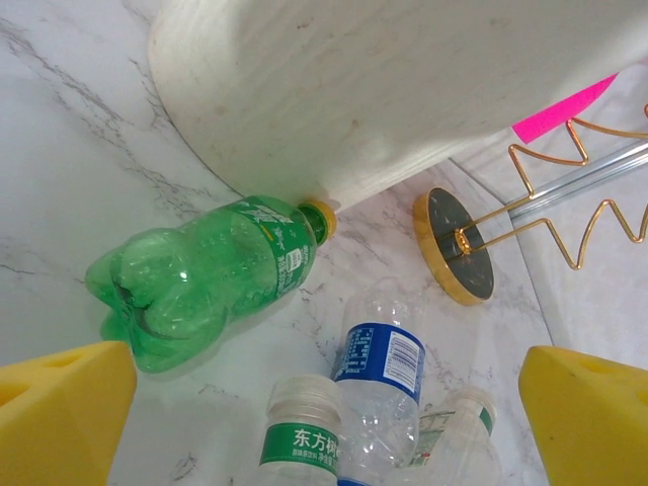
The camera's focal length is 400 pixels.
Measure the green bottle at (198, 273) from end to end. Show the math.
True size ≈ 15.1 cm
Endpoints: (102, 334), (315, 201)
Size in pixels = √((315 − 102)² + (334 − 201)²) = 251 px
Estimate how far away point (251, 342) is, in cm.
24.4
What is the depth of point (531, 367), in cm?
9.1
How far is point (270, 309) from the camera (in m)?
0.265
